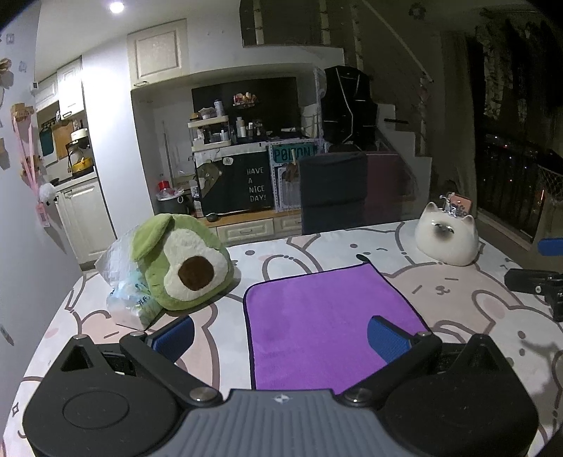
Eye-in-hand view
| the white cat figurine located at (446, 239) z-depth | 0.52 metres |
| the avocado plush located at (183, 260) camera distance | 0.46 metres |
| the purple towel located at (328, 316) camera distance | 0.44 metres |
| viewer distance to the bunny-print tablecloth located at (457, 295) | 0.44 metres |
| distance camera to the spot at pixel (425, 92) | 1.81 metres |
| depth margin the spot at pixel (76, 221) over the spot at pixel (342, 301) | 1.41 metres |
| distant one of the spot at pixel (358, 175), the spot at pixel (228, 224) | the spot at pixel (228, 224) |
